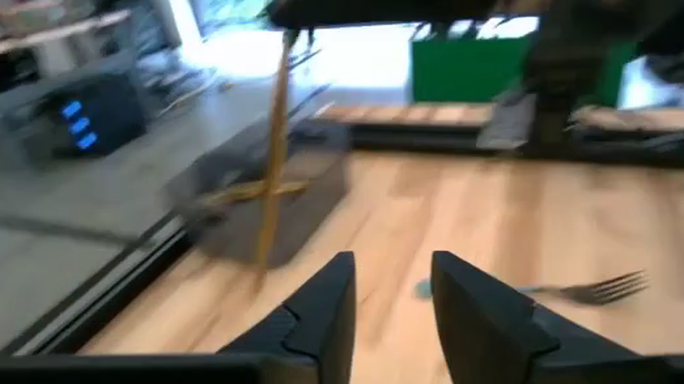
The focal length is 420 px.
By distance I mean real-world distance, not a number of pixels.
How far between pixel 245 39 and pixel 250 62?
36.1 centimetres

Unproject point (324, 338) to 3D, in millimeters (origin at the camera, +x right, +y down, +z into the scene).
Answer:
(-2, 22, 63)

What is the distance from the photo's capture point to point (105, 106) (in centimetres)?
299.2

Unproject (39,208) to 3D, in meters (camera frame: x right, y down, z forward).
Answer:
(-1.748, 0.095, 2.484)

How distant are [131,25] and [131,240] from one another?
2.278 m

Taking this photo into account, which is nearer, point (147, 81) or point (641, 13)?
point (641, 13)

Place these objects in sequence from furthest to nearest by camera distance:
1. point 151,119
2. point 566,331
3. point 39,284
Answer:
point 151,119, point 39,284, point 566,331

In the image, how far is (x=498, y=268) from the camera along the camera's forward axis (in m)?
0.376

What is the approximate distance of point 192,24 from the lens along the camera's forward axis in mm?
4307

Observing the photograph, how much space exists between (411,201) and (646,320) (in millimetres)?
251

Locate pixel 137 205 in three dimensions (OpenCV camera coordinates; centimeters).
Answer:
(-110.8, 7.5, 233.1)

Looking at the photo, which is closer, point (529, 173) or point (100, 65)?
point (529, 173)

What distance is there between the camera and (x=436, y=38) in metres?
1.629

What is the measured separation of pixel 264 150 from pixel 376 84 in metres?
2.937

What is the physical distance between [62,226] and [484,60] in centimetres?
222.6

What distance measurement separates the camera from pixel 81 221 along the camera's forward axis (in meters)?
2.285

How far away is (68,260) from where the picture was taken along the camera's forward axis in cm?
197.2

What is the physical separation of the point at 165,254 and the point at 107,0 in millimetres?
3933

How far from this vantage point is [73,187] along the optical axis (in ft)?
8.731

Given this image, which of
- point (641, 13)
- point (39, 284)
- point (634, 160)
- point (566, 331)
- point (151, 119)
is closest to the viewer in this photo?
point (566, 331)

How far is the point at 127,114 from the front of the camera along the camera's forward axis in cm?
315.0

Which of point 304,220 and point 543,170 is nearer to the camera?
point 304,220

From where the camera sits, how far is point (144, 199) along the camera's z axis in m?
2.378
